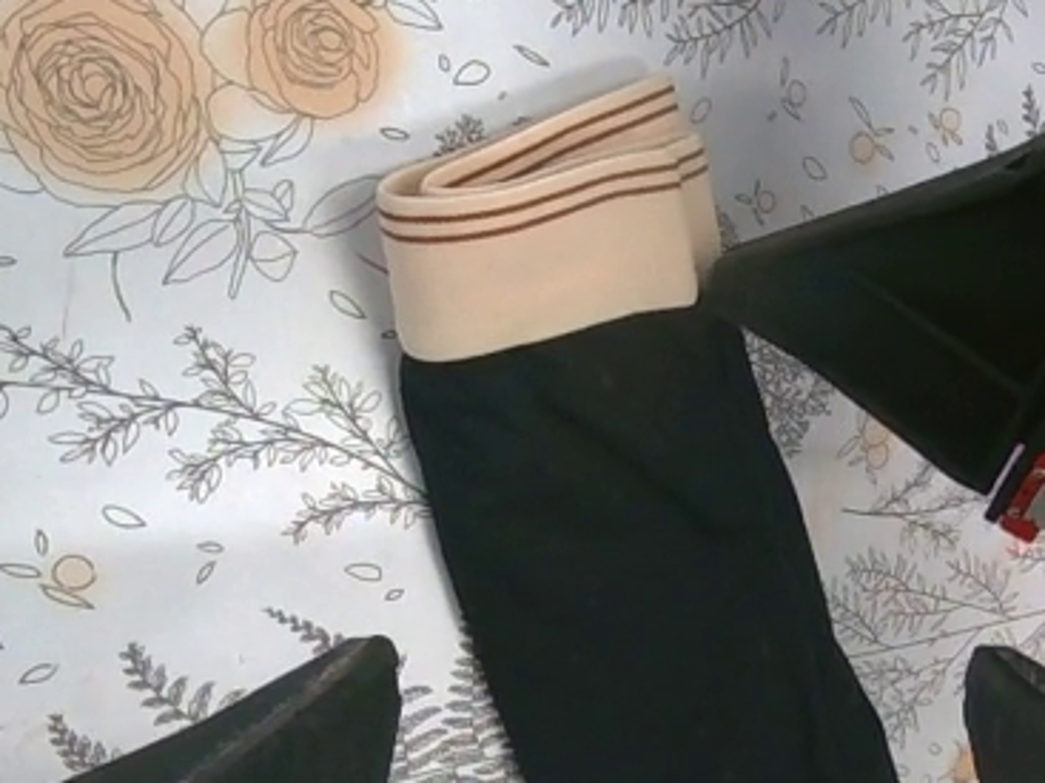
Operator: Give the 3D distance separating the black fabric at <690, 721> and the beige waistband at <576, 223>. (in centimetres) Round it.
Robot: 13 centimetres.
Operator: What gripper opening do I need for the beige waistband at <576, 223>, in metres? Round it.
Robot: 0.04 metres.
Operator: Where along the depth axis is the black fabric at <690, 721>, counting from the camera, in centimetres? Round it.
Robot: 30 centimetres.
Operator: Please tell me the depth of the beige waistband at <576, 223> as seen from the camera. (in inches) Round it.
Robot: 9 inches.
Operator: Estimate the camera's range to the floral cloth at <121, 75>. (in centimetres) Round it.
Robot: 20 centimetres.
